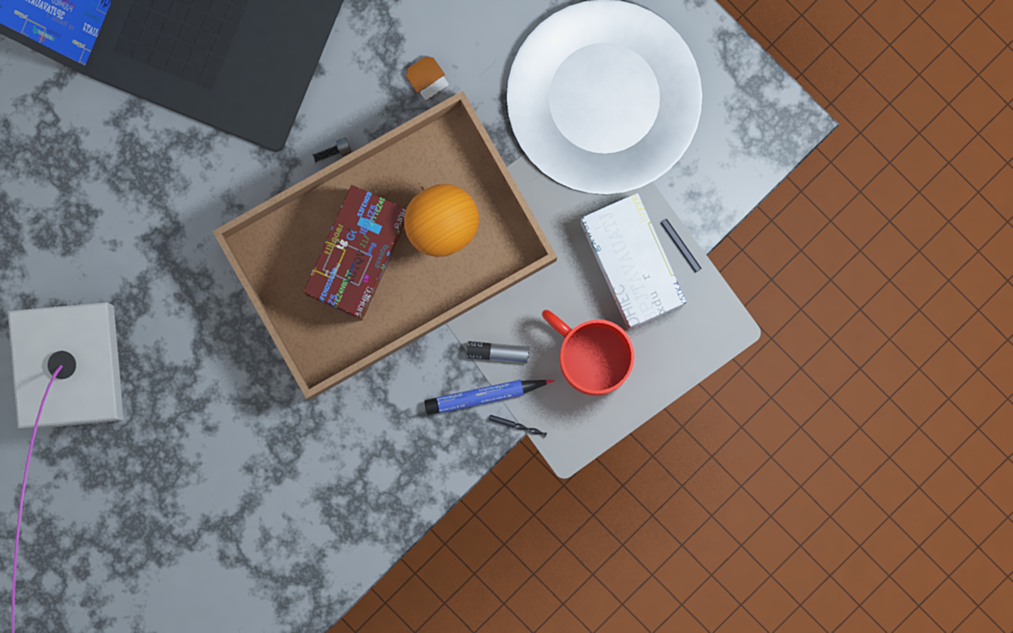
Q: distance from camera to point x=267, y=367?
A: 14.0 feet
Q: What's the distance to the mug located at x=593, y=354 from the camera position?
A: 14.0 feet
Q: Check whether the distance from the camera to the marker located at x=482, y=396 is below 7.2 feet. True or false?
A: false
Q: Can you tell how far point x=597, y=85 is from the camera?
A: 14.0 feet
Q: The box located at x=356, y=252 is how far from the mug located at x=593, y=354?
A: 0.9 feet
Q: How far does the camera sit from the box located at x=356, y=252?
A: 13.8 feet
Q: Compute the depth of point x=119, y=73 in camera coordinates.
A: 14.0 feet
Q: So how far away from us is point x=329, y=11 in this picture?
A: 14.0 feet
